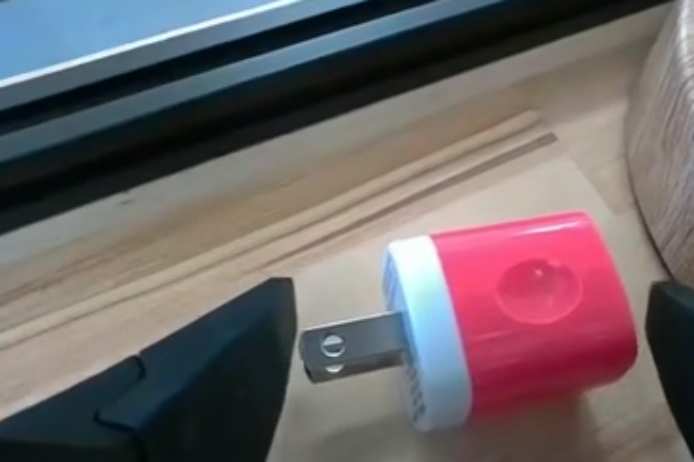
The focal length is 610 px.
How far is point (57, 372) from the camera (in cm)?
11.0
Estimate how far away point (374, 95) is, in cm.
14.8
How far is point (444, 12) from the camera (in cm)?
14.3
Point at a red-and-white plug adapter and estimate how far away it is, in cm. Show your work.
Pixel: (508, 325)
Edges: (305, 361), (624, 287)
Size in the image = √((624 - 305)² + (361 - 287)²) = 327 px
True size ≈ 5.1 cm
Depth = focal length · true size / size in the image = 610 · 5.1 / 327 = 9.5 cm
